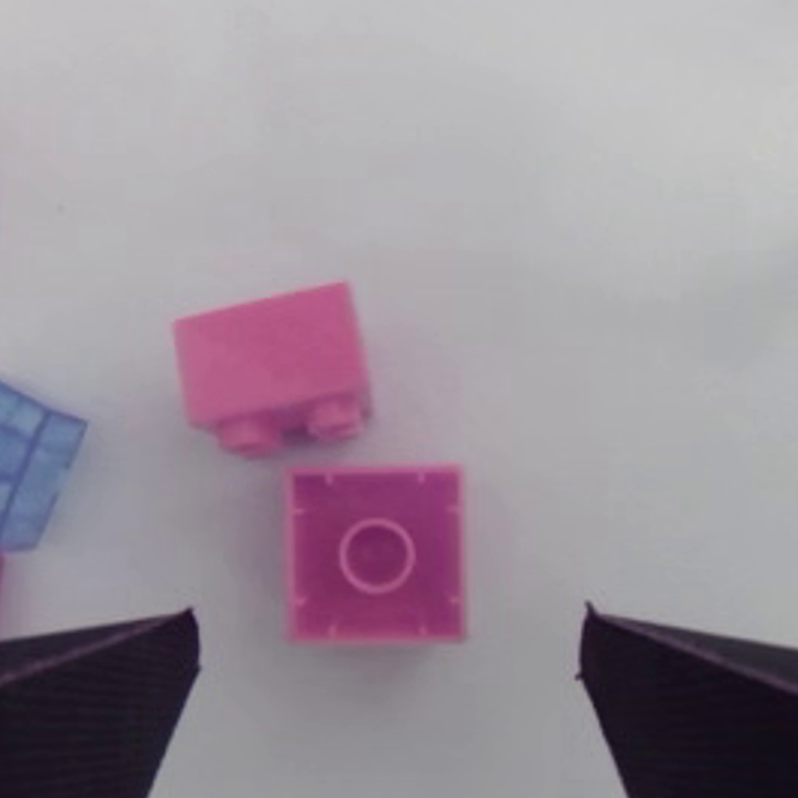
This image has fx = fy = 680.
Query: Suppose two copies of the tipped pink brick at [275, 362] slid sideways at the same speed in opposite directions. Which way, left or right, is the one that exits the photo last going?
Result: right
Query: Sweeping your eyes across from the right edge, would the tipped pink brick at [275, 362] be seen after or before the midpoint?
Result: after
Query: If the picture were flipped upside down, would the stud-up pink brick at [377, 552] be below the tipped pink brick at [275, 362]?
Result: no
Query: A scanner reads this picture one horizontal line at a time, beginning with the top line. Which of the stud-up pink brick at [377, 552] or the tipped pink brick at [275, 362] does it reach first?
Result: the tipped pink brick
